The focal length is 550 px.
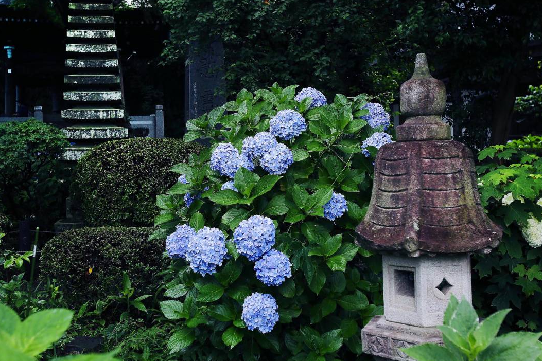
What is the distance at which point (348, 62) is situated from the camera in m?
9.51

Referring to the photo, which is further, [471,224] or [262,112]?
[262,112]

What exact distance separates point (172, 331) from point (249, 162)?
1232mm

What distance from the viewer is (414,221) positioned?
7.54 ft

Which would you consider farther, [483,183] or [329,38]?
[329,38]

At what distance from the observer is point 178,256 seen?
2.93 m

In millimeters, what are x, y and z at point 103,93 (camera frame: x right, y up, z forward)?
(-2777, 1443, 8984)

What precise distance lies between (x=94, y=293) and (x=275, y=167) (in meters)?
2.31

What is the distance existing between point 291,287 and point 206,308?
448 mm

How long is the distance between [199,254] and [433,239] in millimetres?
1062

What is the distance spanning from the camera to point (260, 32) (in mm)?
8785

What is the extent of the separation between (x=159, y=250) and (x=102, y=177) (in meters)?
1.83

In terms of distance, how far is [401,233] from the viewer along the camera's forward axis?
7.53 ft

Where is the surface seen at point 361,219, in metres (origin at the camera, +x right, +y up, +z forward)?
(0.48, -0.21, 2.94)

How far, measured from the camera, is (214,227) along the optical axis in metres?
2.94

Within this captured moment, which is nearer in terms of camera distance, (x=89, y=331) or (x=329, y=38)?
(x=89, y=331)

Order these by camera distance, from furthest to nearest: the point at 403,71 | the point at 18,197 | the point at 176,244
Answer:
the point at 403,71 → the point at 18,197 → the point at 176,244

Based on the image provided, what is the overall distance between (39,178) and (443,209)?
21.8 feet

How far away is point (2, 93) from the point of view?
18.4m

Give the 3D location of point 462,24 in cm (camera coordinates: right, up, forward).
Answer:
(294, 240, 843)

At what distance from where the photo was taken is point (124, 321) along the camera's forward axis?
3923 millimetres

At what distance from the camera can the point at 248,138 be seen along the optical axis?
2892mm

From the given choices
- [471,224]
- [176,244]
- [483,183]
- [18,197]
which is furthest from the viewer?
[18,197]
